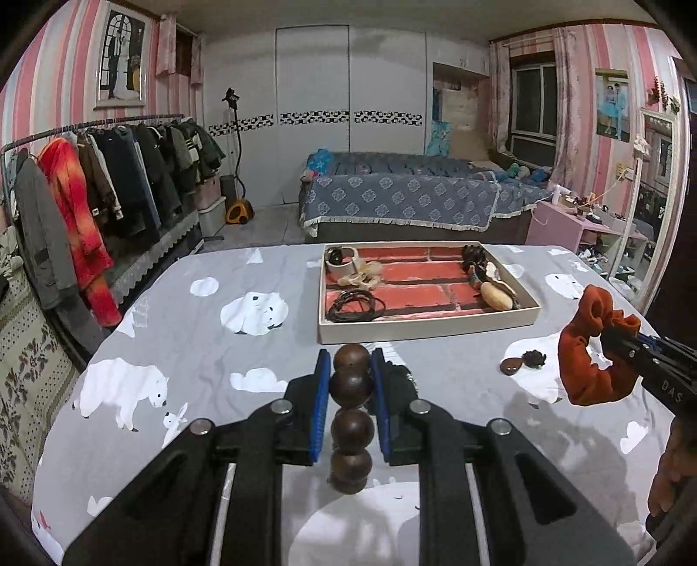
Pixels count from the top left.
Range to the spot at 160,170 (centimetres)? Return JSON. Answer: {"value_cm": 133}
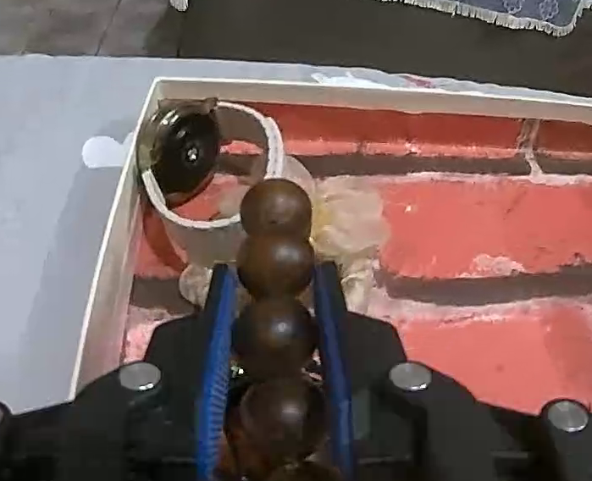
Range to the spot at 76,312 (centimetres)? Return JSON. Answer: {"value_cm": 18}
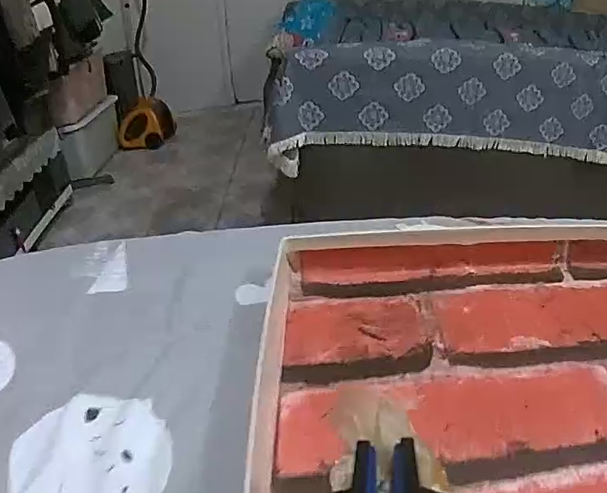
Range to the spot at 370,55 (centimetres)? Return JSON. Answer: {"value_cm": 133}
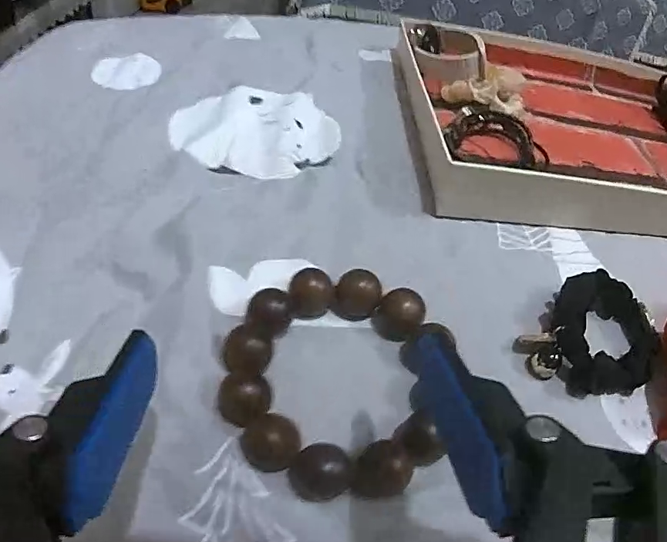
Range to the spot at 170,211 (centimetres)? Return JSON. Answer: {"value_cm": 23}
